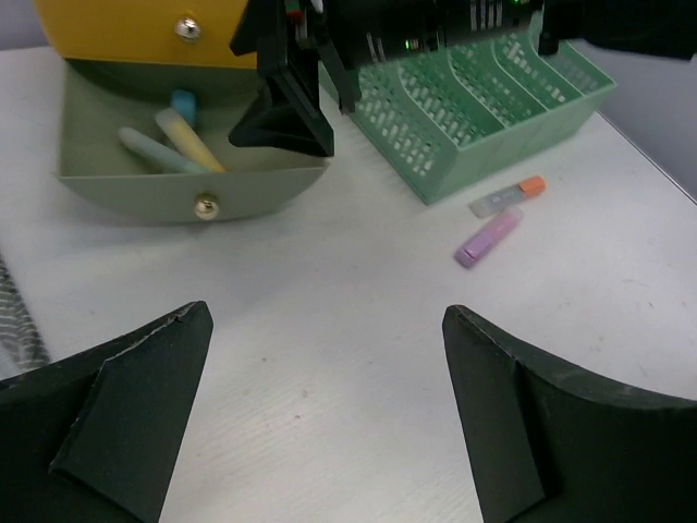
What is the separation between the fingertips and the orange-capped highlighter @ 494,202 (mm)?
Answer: Roughly 436 mm.
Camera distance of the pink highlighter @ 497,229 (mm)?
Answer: Roughly 500 mm.
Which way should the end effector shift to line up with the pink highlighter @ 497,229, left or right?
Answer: Right.
